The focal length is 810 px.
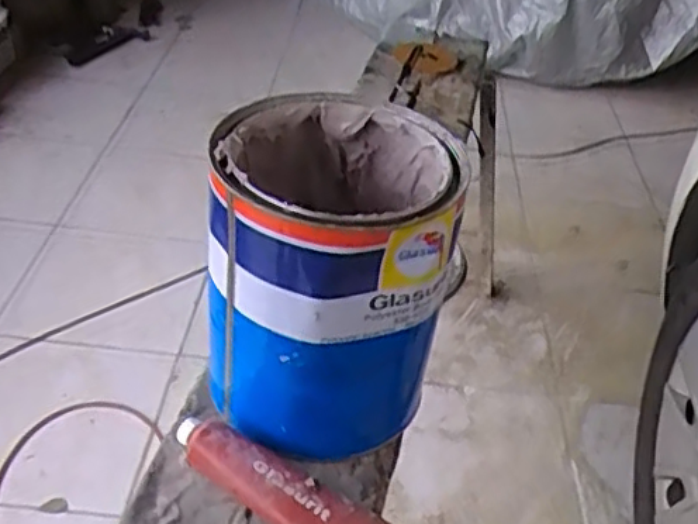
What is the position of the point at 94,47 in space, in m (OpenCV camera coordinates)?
(-0.789, -0.667, 2.531)

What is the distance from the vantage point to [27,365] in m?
1.297

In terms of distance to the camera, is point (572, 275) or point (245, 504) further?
point (572, 275)

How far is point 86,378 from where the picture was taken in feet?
4.103

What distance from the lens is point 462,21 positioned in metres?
2.261

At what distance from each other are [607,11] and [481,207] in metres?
1.008

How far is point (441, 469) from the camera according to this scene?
1.179 metres

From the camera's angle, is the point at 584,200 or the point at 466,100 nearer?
the point at 466,100

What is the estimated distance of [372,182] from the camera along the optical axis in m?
0.617

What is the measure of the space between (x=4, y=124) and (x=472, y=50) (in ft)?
4.094

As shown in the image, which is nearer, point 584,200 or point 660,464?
point 660,464

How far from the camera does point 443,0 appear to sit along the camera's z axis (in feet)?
7.263

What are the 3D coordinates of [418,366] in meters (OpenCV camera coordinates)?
(0.050, 0.076, 0.584)

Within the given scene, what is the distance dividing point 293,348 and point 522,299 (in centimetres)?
106.4

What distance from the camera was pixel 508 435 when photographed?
1.241 metres

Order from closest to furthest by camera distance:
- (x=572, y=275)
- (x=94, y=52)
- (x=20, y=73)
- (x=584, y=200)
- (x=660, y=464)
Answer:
(x=660, y=464), (x=572, y=275), (x=584, y=200), (x=20, y=73), (x=94, y=52)

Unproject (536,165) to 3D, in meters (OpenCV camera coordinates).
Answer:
(0.457, -0.235, 1.960)

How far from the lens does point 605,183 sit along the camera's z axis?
190.7 centimetres

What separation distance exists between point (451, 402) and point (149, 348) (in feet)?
1.643

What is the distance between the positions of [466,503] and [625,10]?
1.547 m

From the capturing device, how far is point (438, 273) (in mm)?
507

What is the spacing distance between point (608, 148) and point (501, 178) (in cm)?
37.0

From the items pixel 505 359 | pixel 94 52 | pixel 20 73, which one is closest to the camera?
pixel 505 359
